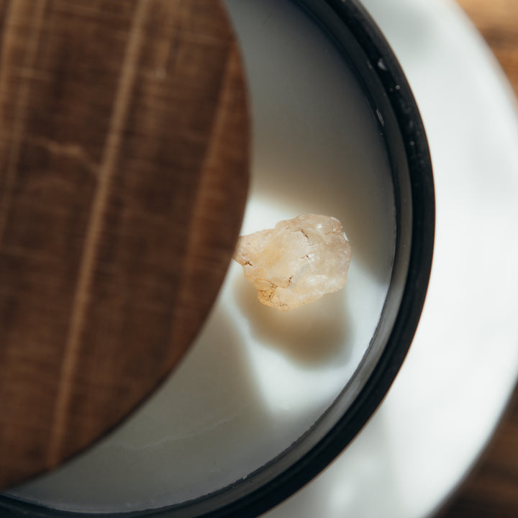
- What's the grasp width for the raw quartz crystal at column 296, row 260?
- 1.9 cm
